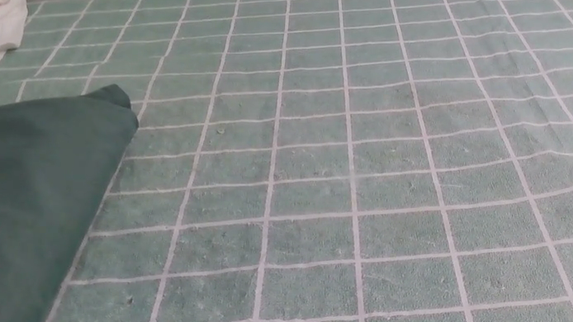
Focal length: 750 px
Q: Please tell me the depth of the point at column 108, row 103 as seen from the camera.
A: I'd say 0.474 metres.
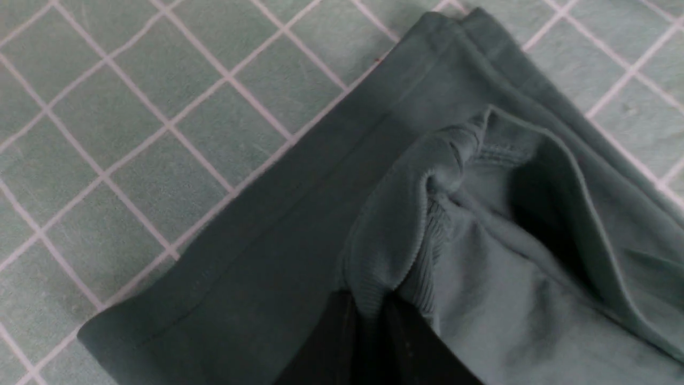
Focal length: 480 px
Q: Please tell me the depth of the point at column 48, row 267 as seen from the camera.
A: I'd say 0.216 metres.
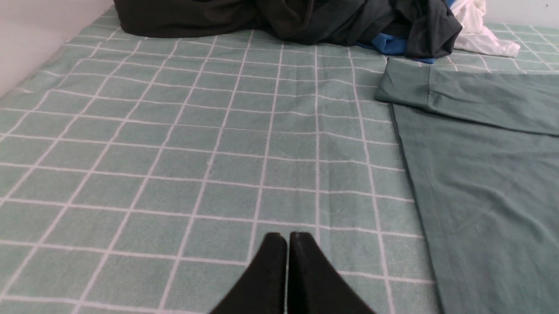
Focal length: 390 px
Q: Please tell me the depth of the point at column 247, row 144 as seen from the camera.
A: I'd say 0.375 metres.
